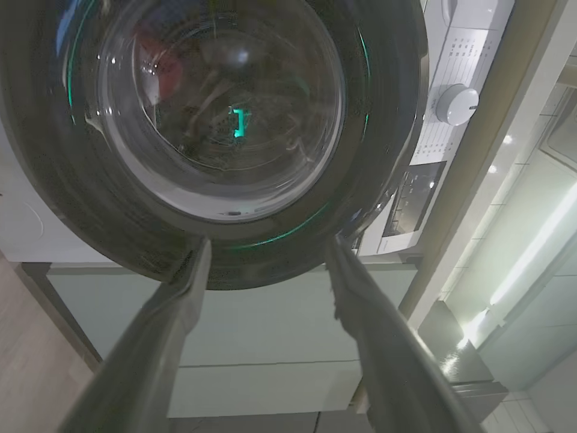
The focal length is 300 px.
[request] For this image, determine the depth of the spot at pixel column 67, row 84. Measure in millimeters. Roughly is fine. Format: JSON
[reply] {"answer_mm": 326}
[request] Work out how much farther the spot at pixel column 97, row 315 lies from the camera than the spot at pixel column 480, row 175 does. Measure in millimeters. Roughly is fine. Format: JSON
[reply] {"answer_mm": 177}
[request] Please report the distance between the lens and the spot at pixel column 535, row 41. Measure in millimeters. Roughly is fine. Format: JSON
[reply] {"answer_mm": 369}
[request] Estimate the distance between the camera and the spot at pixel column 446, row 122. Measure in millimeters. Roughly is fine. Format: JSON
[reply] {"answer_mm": 439}
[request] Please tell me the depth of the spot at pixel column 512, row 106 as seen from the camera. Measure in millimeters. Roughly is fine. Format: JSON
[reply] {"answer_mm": 413}
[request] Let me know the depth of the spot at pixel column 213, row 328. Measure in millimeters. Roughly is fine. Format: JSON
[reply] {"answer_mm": 711}
